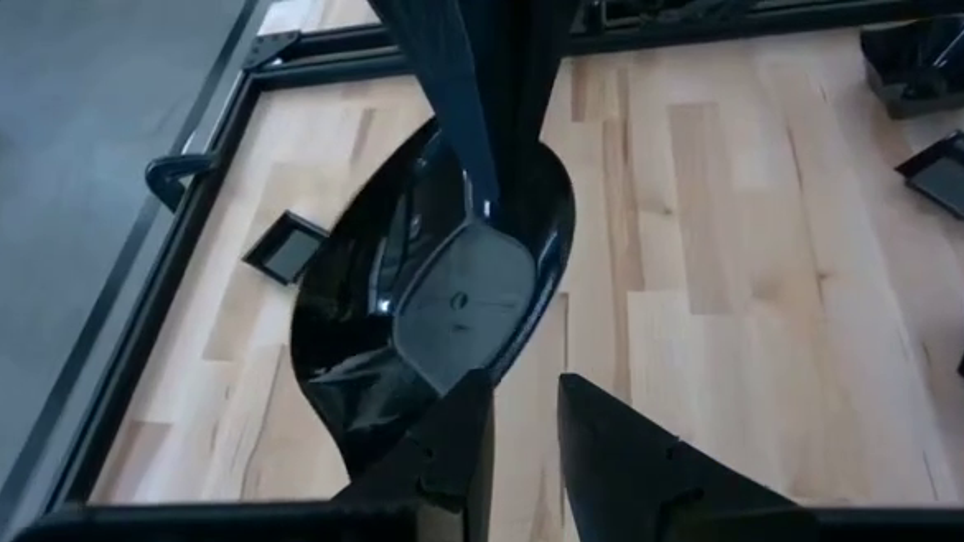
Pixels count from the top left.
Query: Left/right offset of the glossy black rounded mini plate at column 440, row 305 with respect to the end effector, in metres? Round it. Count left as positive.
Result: +0.02
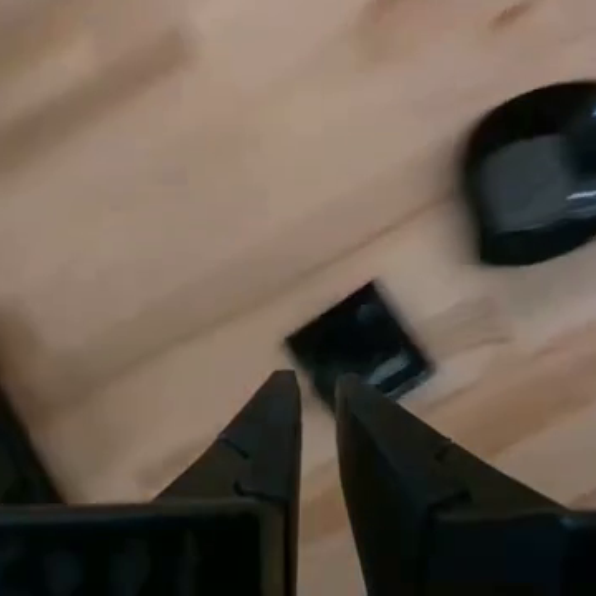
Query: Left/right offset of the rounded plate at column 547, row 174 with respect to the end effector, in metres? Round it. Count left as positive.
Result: -0.14
